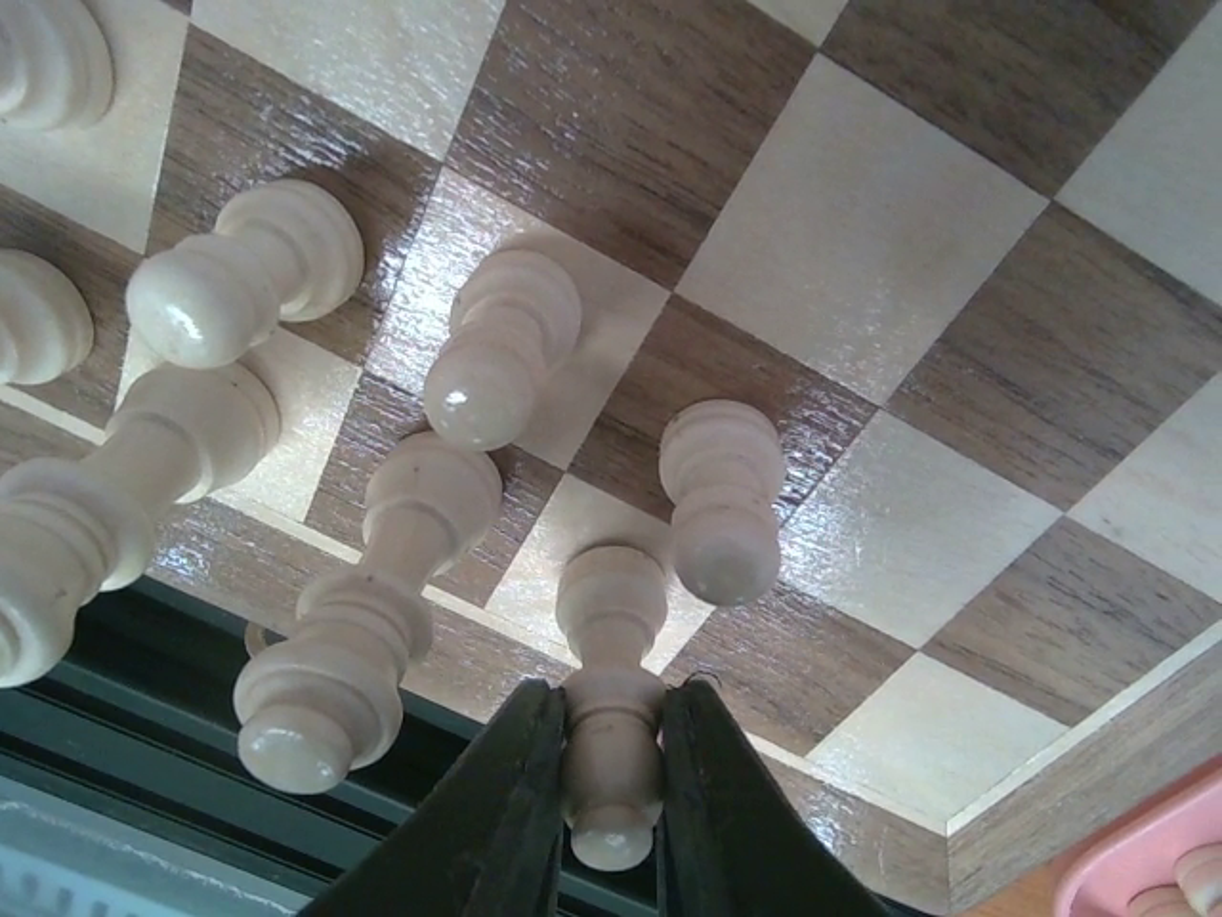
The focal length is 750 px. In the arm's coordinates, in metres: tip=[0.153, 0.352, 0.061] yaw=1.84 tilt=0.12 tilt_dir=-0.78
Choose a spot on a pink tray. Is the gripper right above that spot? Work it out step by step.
Pink tray: pixel (1156, 849)
Spot straight below the gripper: (620, 722)
Offset right in the picture ≈ 0.114 m
Offset up in the picture ≈ -0.080 m
Picture right, in the arm's axes = (cos(yaw), sin(yaw)) = (cos(1.84), sin(1.84)) = (-0.266, 0.964)
Picture up, in the arm's axes = (-sin(yaw), cos(yaw)) = (-0.964, -0.266)
Move = offset right × picture right + offset up × picture up = 0.114 × (-0.266, 0.964) + (-0.080) × (-0.964, -0.266) = (0.047, 0.131) m
New position = tip + move = (0.153, 0.352) + (0.047, 0.131) = (0.200, 0.483) m
Length of the move = √(0.047² + 0.131²) = 0.139 m
Lined up (within 0.02 m)? 0.139 ≥ 0.02, so no
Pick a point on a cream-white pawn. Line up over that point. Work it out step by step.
Cream-white pawn: pixel (316, 698)
Spot straight below the gripper: (620, 722)
Offset right in the picture ≈ -0.024 m
Offset up in the picture ≈ 0.024 m
Picture right, in the arm's axes = (cos(yaw), sin(yaw)) = (cos(1.84), sin(1.84)) = (-0.266, 0.964)
Picture up, in the arm's axes = (-sin(yaw), cos(yaw)) = (-0.964, -0.266)
Move = offset right × picture right + offset up × picture up = -0.024 × (-0.266, 0.964) + 0.024 × (-0.964, -0.266) = (-0.017, -0.030) m
New position = tip + move = (0.153, 0.352) + (-0.017, -0.030) = (0.136, 0.322) m
Length of the move = √((-0.017)² + (-0.030)²) = 0.034 m
Lined up to begin with (within 0.02 m)? 0.034 ≥ 0.02, so no
